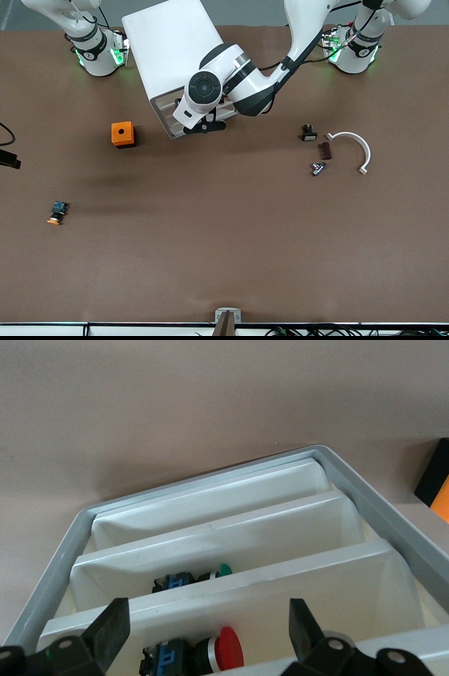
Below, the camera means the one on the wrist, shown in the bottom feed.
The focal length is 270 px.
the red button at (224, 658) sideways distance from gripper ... 0.9 cm right.
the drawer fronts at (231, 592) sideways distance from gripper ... 1.4 cm right.
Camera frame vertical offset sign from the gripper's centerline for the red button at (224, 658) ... Down.
